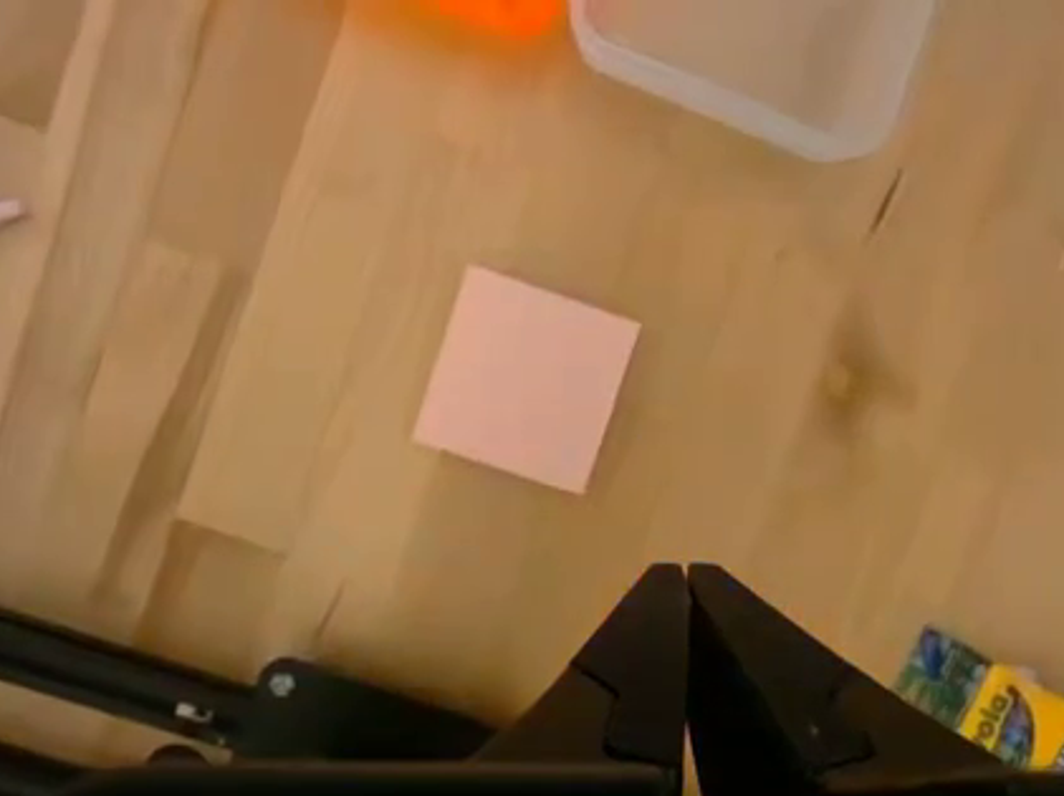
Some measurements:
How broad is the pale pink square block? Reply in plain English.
My estimate is 2.9 inches.
